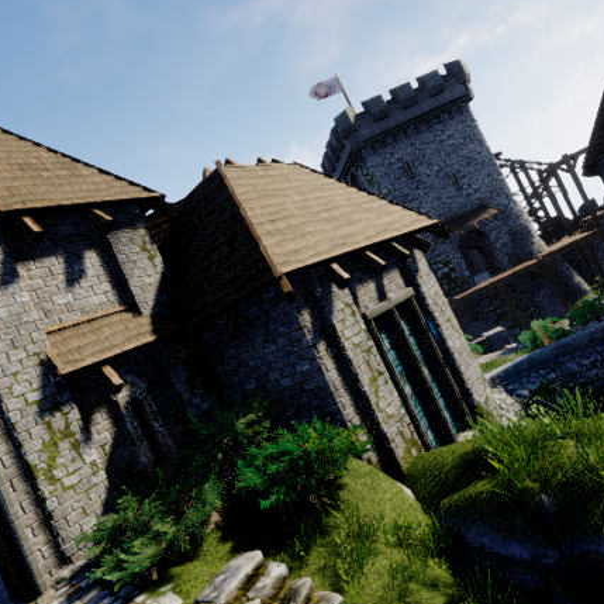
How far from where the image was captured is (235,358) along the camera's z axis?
947 centimetres

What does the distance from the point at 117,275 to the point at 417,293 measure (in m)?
7.11

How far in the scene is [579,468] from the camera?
210 inches

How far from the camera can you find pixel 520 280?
1451 inches

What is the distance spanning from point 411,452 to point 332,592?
12.0 ft

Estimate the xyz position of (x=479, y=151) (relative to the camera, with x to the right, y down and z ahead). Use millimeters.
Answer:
(14510, -12387, 37606)

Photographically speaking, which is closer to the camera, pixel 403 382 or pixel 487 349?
pixel 403 382

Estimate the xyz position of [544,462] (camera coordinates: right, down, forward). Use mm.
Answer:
(2988, 1988, 5734)

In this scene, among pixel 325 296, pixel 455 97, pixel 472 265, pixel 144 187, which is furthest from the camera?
pixel 472 265

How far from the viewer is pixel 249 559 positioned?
567cm

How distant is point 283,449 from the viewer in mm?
6969

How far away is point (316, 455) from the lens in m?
6.62

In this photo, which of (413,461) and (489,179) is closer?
(413,461)

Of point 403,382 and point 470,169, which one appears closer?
point 403,382

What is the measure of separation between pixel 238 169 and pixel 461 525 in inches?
336

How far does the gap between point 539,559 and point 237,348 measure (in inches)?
240

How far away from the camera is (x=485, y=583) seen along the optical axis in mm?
5838

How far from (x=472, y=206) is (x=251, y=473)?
35462 millimetres

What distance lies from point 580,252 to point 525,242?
14.2ft

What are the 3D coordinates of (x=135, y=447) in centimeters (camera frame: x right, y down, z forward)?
(-307, 267, 820)

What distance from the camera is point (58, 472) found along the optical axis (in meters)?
7.11

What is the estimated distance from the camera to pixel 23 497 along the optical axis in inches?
266

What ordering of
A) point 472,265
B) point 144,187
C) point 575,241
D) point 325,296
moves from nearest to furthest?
1. point 325,296
2. point 144,187
3. point 575,241
4. point 472,265
